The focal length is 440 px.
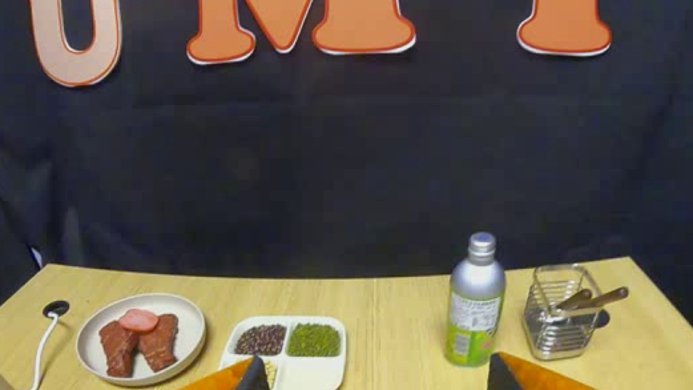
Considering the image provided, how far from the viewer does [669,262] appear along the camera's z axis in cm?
66.6

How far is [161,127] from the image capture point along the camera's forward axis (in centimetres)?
72.4

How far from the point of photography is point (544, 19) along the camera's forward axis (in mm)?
541

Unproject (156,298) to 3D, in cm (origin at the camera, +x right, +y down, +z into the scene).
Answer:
(-29.1, 18.1, 60.4)

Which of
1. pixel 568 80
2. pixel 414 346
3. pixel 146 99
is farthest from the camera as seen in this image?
pixel 146 99

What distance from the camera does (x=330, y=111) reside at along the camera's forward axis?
662 mm

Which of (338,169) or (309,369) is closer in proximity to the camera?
(309,369)

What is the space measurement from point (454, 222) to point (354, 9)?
421 mm

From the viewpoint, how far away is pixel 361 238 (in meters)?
0.75

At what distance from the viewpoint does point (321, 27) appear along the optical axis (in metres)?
0.60

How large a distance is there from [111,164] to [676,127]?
104.7cm

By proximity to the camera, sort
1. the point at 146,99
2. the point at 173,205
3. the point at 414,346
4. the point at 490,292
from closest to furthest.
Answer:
1. the point at 490,292
2. the point at 414,346
3. the point at 146,99
4. the point at 173,205

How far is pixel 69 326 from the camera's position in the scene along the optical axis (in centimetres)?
56.2

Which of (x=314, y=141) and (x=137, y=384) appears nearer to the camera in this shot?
(x=137, y=384)

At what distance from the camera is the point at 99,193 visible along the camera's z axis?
2.727 ft

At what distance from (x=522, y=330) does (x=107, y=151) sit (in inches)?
31.89

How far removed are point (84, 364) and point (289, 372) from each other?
0.925ft

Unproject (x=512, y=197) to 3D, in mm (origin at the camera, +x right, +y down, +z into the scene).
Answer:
(272, 6, 678)

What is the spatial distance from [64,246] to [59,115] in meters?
0.41

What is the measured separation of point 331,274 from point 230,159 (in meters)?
0.30

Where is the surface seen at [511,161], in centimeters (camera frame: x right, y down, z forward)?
(26.0, -6.0, 65.2)

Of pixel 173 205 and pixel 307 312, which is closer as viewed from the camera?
pixel 307 312

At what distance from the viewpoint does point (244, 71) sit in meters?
0.65
